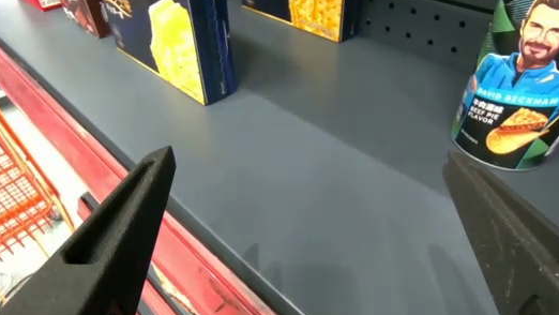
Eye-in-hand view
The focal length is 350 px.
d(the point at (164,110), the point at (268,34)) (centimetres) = 17
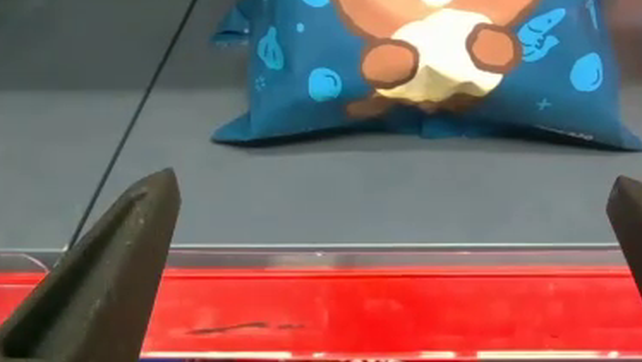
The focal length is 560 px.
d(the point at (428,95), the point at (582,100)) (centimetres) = 7
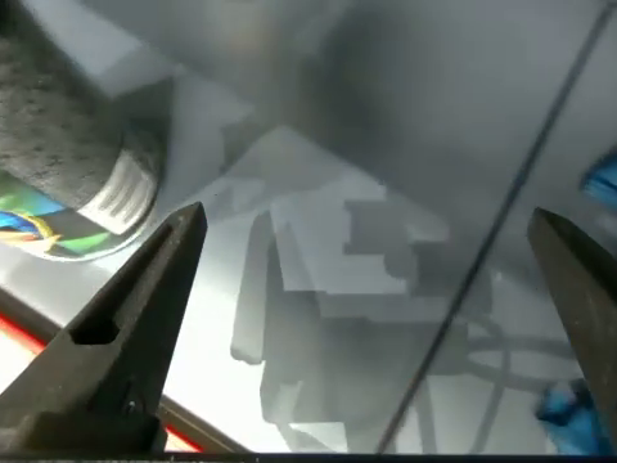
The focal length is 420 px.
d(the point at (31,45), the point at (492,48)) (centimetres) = 21
